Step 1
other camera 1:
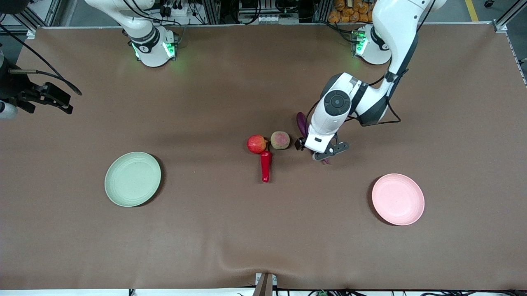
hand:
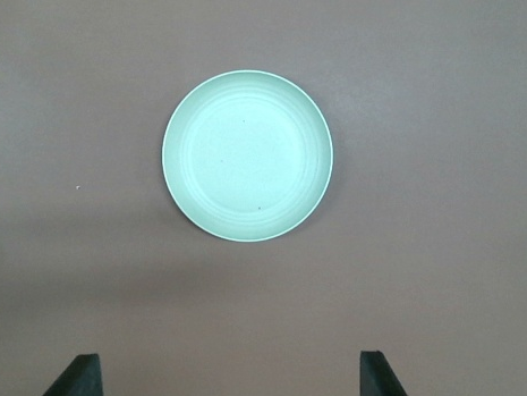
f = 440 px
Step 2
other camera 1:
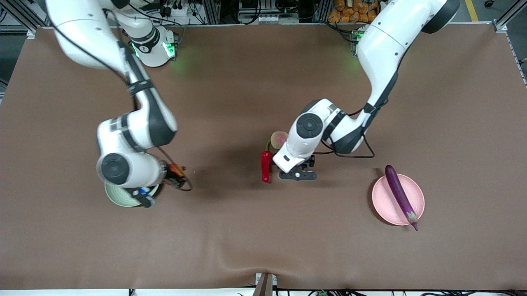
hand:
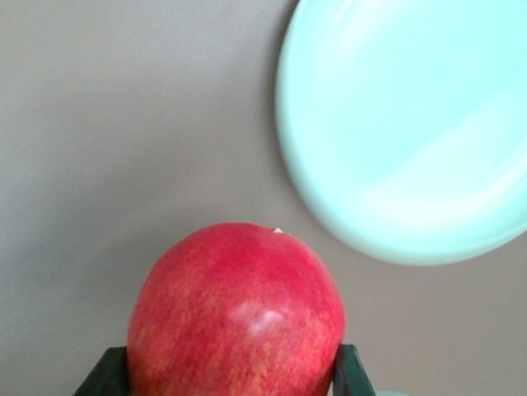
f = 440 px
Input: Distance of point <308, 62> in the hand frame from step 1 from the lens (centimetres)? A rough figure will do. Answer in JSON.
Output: {"result_cm": 59}
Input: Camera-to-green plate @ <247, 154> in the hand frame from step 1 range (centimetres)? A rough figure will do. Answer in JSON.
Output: {"result_cm": 60}
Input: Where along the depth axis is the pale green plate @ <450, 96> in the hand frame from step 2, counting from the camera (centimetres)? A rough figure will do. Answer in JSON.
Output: {"result_cm": 29}
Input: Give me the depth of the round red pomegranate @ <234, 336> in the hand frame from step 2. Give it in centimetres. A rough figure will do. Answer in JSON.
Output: {"result_cm": 13}
